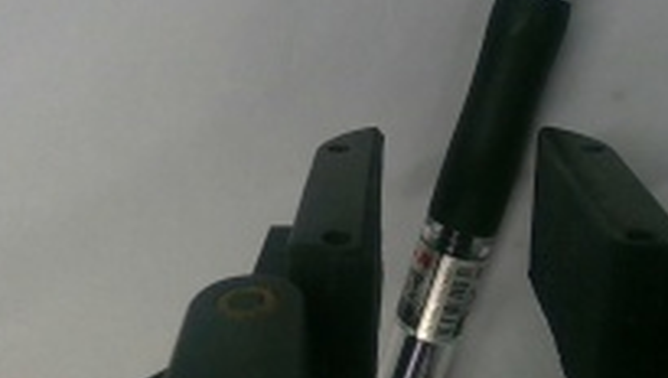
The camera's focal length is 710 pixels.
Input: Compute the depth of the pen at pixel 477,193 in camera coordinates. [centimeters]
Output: Approx. 10.7cm
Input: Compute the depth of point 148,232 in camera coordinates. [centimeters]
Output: Approx. 13.8cm
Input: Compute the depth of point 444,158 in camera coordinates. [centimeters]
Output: Approx. 11.2cm
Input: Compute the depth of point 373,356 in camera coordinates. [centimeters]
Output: Approx. 7.4cm
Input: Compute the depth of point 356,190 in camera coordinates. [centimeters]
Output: Approx. 8.3cm
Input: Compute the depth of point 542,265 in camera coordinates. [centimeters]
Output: Approx. 9.2cm
